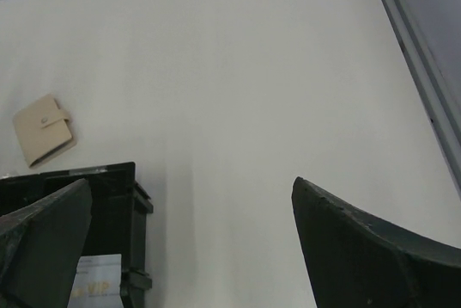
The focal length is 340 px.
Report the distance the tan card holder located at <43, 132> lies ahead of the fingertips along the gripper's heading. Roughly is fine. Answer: 10 in
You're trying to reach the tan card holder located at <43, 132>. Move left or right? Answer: left
